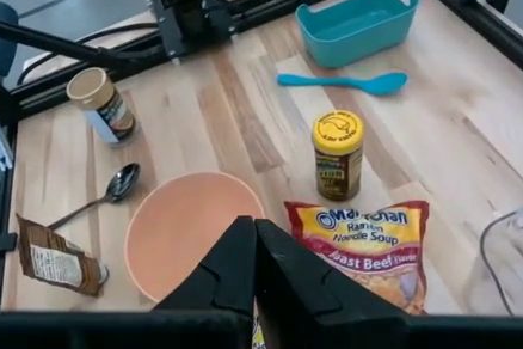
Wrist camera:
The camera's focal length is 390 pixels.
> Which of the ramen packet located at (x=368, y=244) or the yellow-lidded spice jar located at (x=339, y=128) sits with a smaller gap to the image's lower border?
the ramen packet
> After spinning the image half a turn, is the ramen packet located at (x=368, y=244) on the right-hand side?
no
